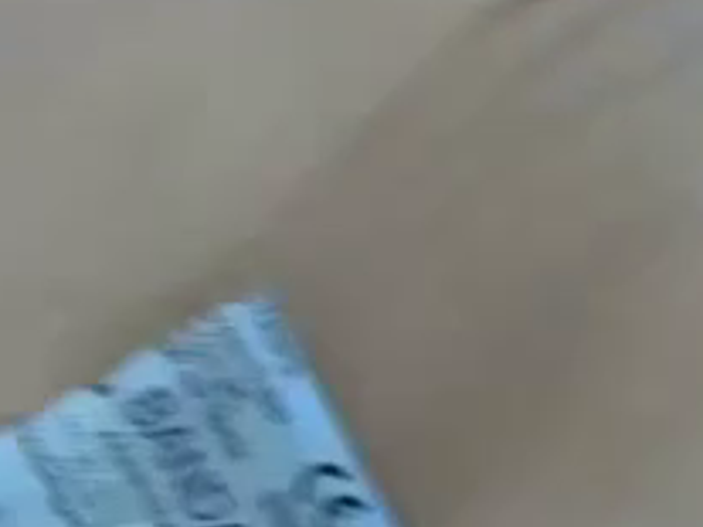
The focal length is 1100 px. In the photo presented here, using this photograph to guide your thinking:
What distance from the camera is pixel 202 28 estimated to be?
4.49 inches

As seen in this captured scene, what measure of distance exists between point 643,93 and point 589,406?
33 mm

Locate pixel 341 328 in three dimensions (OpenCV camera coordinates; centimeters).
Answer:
(-0.1, 0.7, 11.8)

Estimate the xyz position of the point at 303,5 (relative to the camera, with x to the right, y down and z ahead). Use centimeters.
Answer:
(-0.5, -2.5, 11.4)

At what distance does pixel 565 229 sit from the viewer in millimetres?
116

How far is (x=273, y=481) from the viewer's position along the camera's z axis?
0.120 m

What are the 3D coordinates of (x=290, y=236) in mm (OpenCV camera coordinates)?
(-6, -3, 116)

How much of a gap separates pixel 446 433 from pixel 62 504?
0.143 feet

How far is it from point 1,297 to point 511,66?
58 millimetres

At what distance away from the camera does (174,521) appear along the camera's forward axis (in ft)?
0.395

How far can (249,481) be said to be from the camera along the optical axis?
0.120 metres

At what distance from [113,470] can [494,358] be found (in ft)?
0.143

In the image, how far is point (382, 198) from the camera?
0.116 meters

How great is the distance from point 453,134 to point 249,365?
32 millimetres

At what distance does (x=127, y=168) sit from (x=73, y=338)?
0.063 feet

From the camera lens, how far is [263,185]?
0.116 metres

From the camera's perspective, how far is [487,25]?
11.4 centimetres

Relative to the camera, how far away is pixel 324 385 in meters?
0.118
